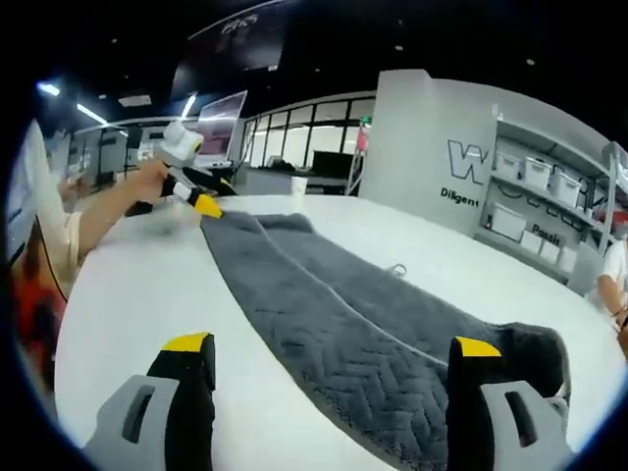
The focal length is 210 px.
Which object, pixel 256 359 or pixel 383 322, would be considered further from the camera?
pixel 383 322

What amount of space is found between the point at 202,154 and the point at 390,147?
2.537 metres

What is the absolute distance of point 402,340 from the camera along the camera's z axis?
0.187m

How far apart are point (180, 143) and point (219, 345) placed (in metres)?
0.332

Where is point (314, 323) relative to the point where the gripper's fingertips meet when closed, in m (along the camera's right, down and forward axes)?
(-0.021, 0.021, 0.064)

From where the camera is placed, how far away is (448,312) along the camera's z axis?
9.50 inches

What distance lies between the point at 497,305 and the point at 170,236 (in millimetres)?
635

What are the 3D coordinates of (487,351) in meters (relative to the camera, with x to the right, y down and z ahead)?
(0.080, 0.053, 0.069)

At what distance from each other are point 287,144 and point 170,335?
5.374 meters

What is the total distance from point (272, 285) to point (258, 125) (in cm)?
655.1

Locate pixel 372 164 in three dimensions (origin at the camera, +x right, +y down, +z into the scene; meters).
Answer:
(0.676, -1.123, 2.722)

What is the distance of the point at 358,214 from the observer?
76.5cm

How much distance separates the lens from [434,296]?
280 mm

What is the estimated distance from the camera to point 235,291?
226 millimetres

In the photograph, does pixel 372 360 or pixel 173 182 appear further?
pixel 173 182

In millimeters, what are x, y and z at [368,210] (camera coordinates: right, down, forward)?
(194, -148, 891)

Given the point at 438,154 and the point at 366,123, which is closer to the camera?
the point at 438,154

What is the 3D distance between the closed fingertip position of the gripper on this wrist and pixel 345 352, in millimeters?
56

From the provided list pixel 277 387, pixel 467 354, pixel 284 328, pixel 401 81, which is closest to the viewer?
pixel 467 354

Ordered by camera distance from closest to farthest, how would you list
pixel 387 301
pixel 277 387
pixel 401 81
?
pixel 277 387 → pixel 387 301 → pixel 401 81

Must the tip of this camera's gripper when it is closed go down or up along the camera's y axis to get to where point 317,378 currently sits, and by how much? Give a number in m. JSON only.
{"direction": "down", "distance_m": 0.049}

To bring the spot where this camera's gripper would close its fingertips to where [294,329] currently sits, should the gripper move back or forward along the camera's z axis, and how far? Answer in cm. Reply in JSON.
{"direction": "forward", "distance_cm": 5.3}

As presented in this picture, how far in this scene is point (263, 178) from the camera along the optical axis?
7.822 feet

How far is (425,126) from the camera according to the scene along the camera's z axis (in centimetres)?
216.8

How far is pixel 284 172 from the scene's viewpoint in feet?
7.971

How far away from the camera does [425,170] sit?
2.328 meters

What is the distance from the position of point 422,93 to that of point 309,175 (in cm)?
198.8
